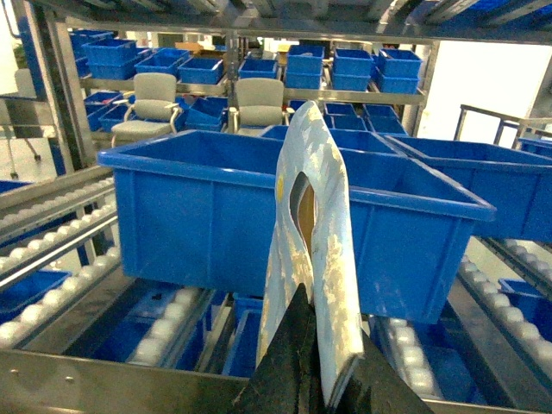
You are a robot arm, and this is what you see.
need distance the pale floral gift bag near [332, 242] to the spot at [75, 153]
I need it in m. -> 1.190 m
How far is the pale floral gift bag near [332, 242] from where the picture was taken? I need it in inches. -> 3.0 in
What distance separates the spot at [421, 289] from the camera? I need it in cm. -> 44.9 cm
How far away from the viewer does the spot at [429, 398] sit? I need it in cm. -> 33.9 cm
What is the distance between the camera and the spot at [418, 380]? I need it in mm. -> 374 mm
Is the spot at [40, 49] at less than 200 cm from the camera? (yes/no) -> Yes
